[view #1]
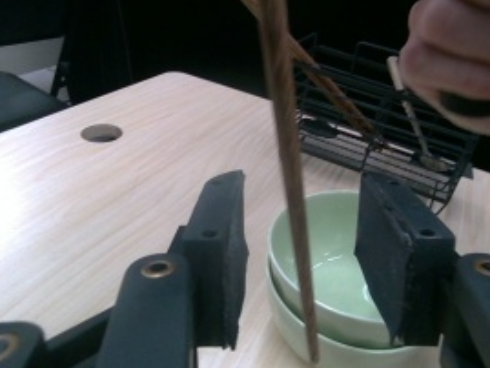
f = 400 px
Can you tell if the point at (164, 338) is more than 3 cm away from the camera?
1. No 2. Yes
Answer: 2. Yes
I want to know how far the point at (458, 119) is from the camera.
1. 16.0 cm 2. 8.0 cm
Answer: 1. 16.0 cm
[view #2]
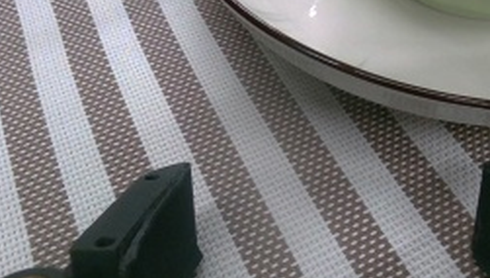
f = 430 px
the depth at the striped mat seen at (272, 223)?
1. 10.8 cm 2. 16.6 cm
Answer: 1. 10.8 cm
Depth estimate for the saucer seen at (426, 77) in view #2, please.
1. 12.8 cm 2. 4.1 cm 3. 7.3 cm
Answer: 1. 12.8 cm
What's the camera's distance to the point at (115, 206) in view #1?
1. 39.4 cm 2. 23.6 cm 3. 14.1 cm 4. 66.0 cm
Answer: 1. 39.4 cm
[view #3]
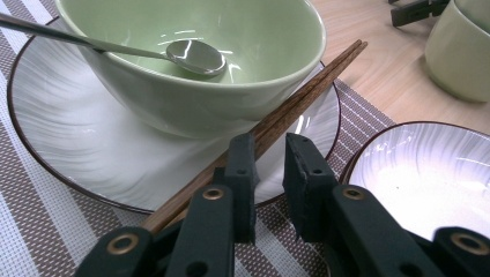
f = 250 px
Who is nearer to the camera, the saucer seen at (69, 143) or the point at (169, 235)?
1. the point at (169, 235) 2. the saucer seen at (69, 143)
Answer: 1. the point at (169, 235)
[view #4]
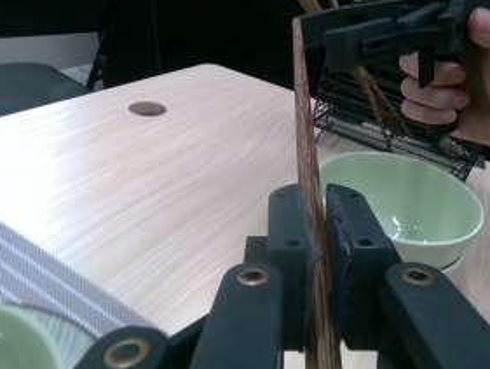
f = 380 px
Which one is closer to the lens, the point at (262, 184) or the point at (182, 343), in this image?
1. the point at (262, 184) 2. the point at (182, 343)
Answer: 2. the point at (182, 343)
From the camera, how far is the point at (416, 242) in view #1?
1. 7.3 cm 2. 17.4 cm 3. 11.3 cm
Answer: 1. 7.3 cm
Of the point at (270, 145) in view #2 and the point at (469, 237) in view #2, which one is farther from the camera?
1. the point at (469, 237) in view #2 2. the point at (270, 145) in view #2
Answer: 2. the point at (270, 145) in view #2
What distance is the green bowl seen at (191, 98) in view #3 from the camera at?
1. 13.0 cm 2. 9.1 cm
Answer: 2. 9.1 cm
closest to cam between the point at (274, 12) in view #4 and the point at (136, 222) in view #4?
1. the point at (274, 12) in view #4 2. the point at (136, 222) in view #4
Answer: 2. the point at (136, 222) in view #4
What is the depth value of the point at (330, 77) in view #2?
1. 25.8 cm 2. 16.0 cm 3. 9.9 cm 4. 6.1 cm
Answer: 3. 9.9 cm
